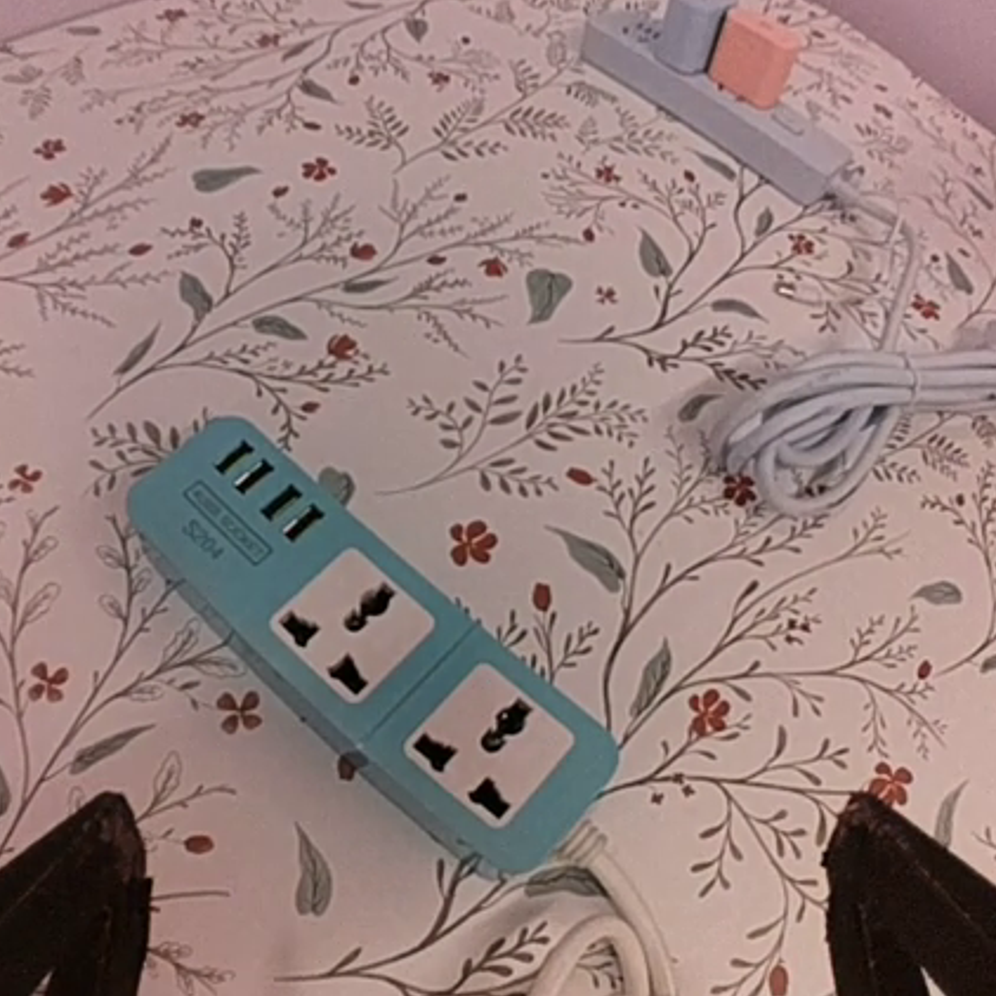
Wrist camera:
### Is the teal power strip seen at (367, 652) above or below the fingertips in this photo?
Above.

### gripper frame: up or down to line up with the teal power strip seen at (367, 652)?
Down.

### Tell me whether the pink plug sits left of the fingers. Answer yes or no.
No.

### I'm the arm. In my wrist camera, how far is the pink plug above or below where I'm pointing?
Up 11.5 cm.

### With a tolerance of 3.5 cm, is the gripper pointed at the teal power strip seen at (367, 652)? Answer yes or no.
No.

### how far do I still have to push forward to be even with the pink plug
37.0 cm.

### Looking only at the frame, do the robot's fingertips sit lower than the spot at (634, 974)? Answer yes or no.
No.

